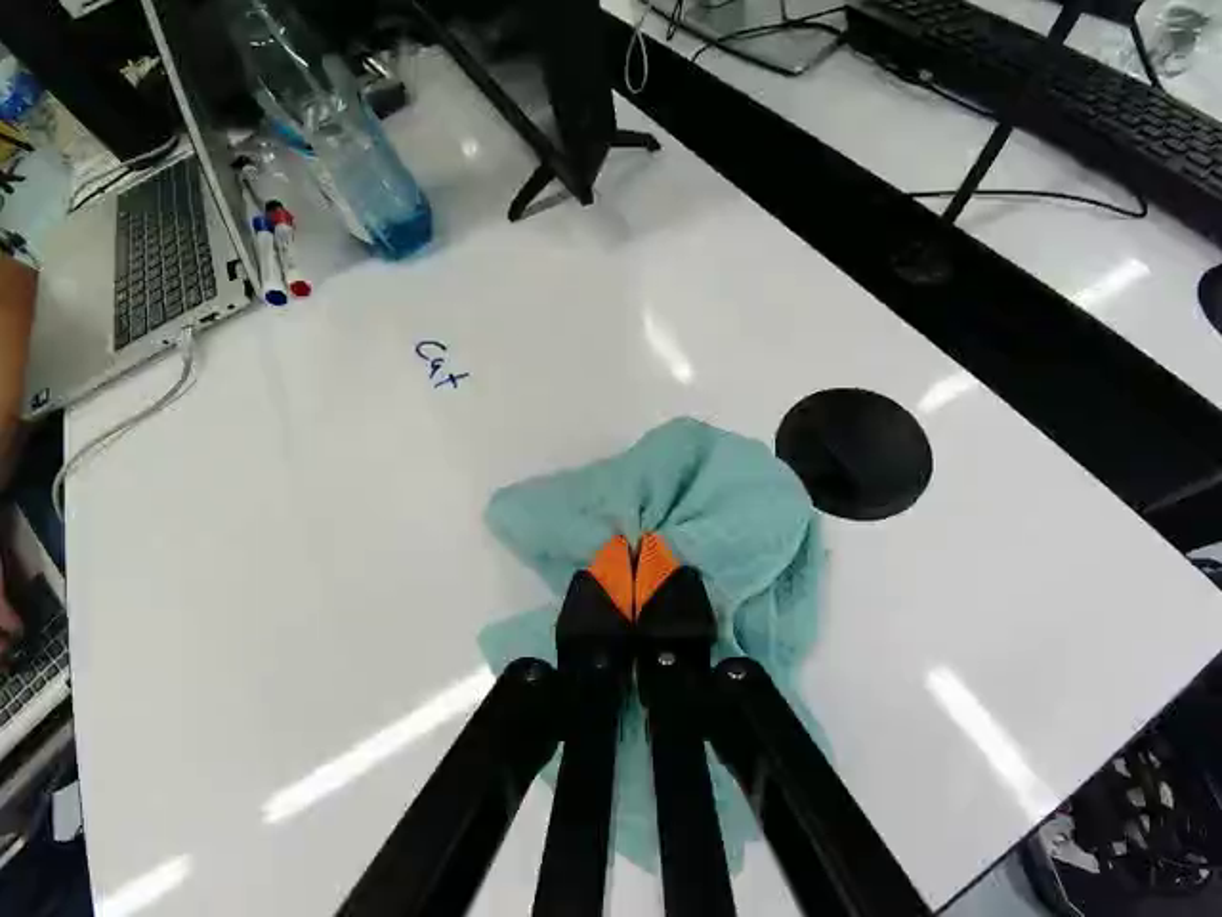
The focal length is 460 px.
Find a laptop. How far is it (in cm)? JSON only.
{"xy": [157, 260], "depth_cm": 42.3}
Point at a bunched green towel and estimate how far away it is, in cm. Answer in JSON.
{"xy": [659, 490], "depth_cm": 20.7}
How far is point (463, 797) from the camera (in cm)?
9.3
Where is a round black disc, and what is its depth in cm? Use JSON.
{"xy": [856, 455], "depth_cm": 27.2}
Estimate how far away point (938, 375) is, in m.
0.289
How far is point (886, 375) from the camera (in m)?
0.294
